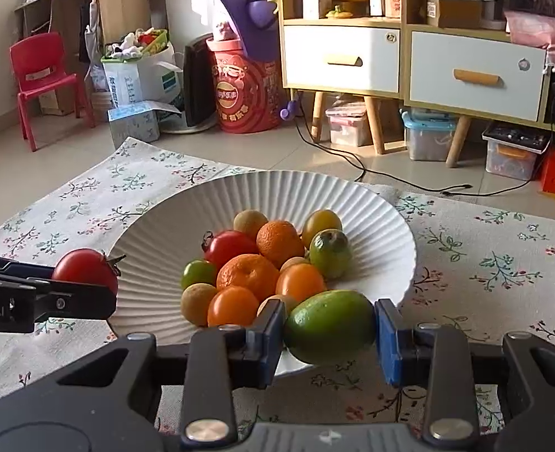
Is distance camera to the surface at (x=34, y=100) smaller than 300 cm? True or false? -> True
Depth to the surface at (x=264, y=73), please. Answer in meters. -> Maybe 1.39 m.
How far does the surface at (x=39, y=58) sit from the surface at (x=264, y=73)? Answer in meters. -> approx 1.25 m
